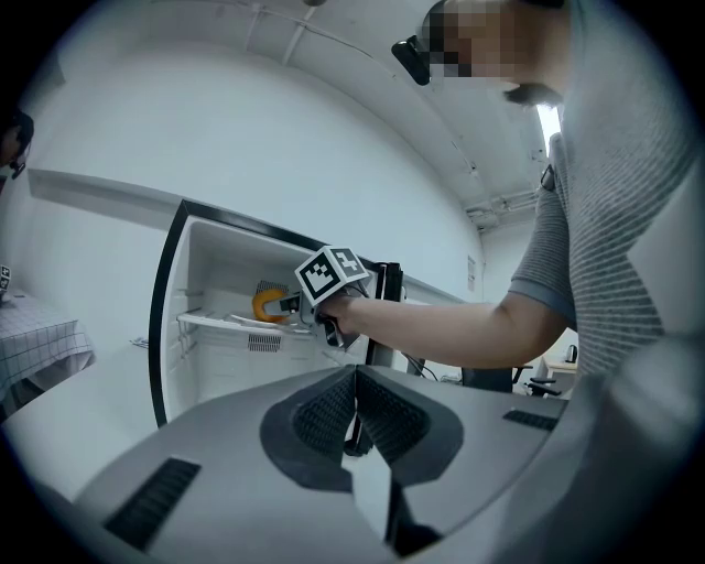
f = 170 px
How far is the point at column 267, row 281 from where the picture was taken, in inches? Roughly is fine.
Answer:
17 in
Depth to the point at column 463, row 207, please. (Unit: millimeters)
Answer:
2297 mm
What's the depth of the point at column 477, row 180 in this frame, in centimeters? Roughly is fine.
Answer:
162 cm
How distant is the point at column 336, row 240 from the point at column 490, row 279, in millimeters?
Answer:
3096 mm
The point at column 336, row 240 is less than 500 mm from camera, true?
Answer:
Nope
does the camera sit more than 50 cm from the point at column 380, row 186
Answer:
Yep
